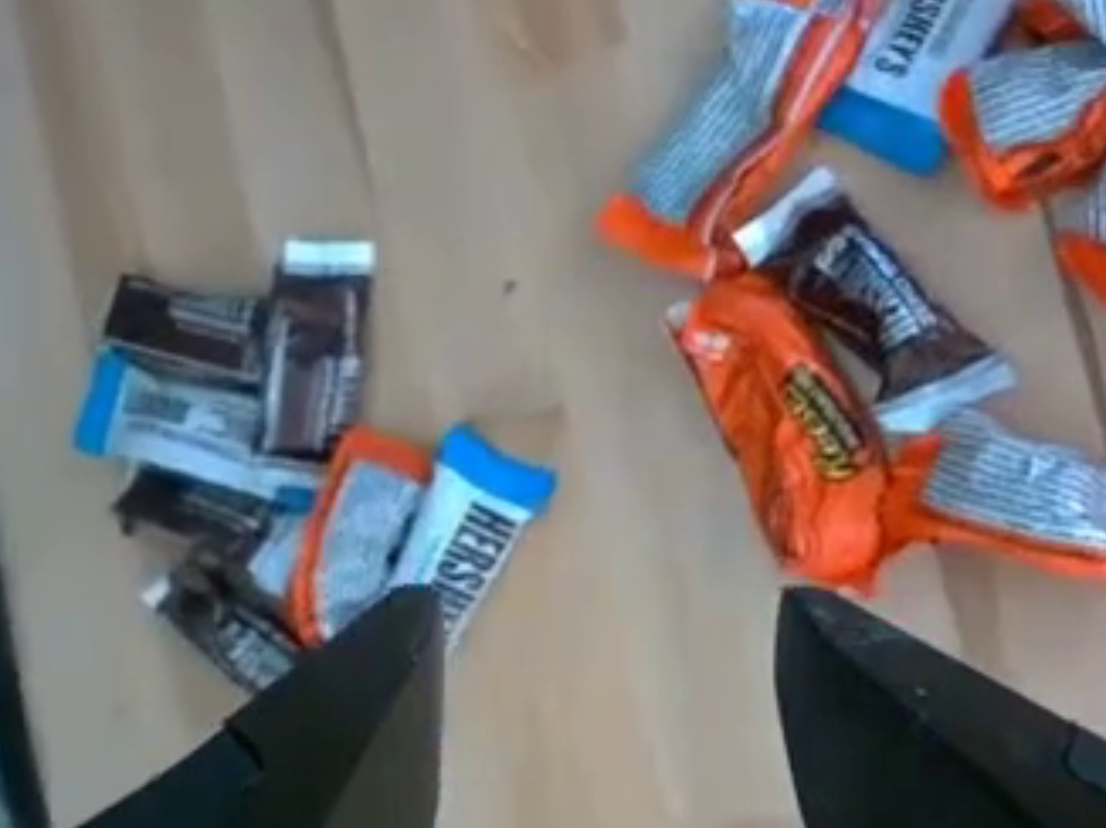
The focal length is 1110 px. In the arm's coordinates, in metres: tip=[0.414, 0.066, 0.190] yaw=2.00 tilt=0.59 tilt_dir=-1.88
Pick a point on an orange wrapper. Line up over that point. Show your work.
Orange wrapper: pixel (792, 419)
Going straight down, the gripper lands at: (906, 554)
Gap right in the image ≈ -0.025 m
Gap up in the image ≈ 0.034 m
Image right, in the arm's axes = (cos(yaw), sin(yaw)) = (cos(2.00), sin(2.00)) = (-0.416, 0.909)
Image up, in the arm's axes = (-sin(yaw), cos(yaw)) = (-0.909, -0.416)
Move = gap right · image right + gap up · image up = -0.025 · (-0.416, 0.909) + 0.034 · (-0.909, -0.416) = (-0.021, -0.037) m
Target = tip + move = (0.414, 0.066) + (-0.021, -0.037) = (0.393, 0.029) m
Length of the move = √((-0.021)² + (-0.037)²) = 0.043 m
Lined up to begin with (within 0.02 m)? 0.043 ≥ 0.02, so no
